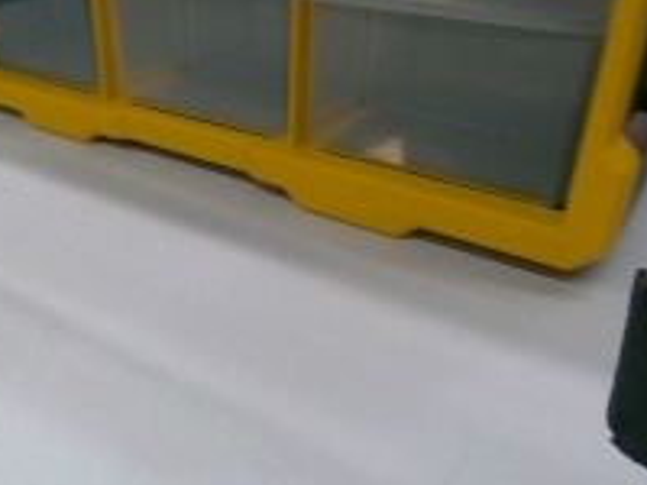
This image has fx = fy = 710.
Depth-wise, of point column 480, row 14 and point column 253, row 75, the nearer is point column 480, row 14.
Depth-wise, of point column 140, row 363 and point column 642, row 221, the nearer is point column 140, row 363.
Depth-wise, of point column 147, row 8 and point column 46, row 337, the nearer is point column 46, row 337.
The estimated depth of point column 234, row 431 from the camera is 7.8in.
